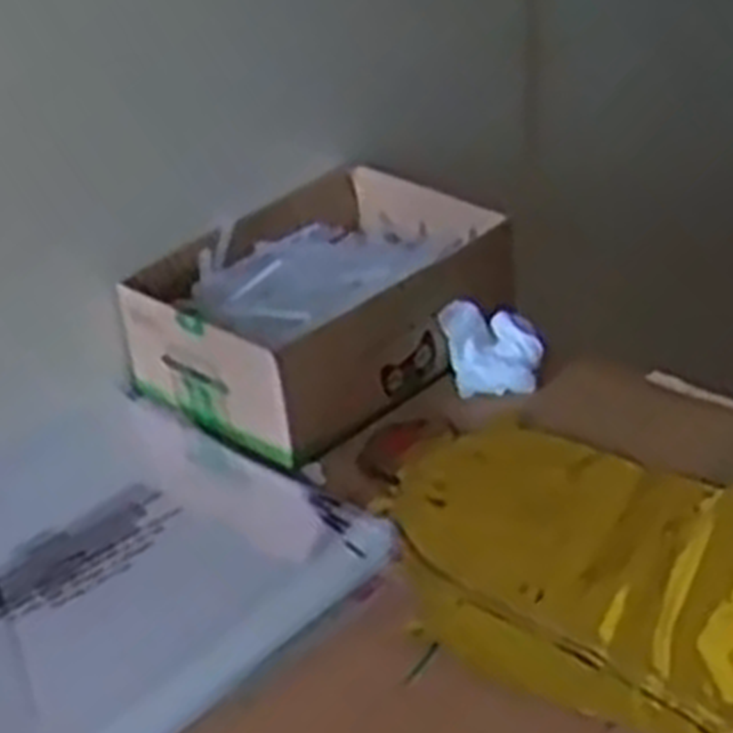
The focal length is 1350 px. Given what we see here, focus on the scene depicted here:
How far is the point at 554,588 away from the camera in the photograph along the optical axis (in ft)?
1.99

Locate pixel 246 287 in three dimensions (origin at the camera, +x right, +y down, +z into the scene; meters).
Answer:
(-0.065, -0.043, 0.741)

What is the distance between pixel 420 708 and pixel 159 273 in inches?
12.03

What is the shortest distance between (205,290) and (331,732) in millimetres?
296

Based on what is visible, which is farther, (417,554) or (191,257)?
(191,257)

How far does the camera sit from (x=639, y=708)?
54.3 cm

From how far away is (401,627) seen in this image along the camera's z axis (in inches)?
23.15

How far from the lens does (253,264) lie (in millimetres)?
772

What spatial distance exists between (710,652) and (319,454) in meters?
0.23

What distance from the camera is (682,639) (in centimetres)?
55.9

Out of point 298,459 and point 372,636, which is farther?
point 298,459

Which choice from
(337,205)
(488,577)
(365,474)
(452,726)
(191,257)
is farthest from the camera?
(337,205)

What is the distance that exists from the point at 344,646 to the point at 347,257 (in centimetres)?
27.4

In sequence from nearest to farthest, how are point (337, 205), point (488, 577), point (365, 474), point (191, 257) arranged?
1. point (488, 577)
2. point (365, 474)
3. point (191, 257)
4. point (337, 205)

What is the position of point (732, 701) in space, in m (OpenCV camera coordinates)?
(0.150, 0.138, 0.548)

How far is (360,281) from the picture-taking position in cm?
75.6

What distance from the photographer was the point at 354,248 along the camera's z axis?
2.669 ft

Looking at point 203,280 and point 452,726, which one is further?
point 203,280

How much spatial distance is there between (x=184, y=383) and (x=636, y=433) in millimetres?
242

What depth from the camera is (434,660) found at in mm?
576

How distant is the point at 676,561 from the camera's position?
0.58 metres

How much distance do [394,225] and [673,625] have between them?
348mm

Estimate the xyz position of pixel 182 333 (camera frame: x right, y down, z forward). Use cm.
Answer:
(-9.3, -1.7, 69.8)
